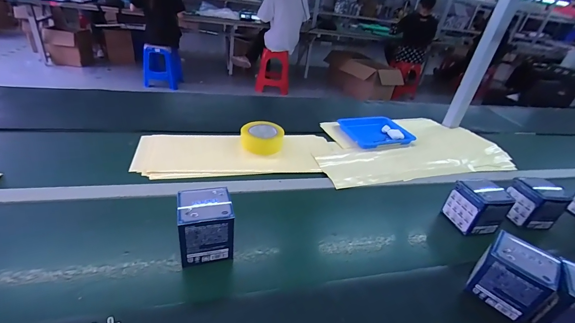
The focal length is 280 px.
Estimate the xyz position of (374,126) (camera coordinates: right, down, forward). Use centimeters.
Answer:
(30.6, -12.4, 99.1)

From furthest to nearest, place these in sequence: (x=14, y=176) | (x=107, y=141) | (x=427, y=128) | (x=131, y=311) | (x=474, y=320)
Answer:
(x=427, y=128) > (x=107, y=141) > (x=14, y=176) > (x=474, y=320) > (x=131, y=311)

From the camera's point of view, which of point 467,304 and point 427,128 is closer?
point 467,304

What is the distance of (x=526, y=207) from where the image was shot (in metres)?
0.63

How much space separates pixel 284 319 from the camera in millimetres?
399

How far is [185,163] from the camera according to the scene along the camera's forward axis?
686 millimetres

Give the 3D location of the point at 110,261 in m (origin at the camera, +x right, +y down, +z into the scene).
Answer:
(-0.277, 0.157, 0.442)

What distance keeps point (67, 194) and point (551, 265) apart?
0.84 metres

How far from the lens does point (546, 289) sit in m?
0.39

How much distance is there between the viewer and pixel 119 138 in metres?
0.78

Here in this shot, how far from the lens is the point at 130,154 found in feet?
2.31

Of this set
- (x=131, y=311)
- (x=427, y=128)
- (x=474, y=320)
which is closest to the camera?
(x=131, y=311)

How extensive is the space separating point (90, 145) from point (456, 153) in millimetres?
1165

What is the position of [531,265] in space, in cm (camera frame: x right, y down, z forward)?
(36.0, 15.3, 41.5)

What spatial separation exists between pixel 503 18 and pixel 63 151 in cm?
128.3

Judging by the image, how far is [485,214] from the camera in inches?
22.66

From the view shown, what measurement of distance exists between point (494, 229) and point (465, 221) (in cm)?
7.2

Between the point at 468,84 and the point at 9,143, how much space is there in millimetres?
1381

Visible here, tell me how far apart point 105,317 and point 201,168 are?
1.252 ft

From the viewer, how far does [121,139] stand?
2.544ft

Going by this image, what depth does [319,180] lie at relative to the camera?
2.292ft

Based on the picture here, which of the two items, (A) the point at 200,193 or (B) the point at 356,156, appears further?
(B) the point at 356,156

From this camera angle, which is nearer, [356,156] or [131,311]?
[131,311]
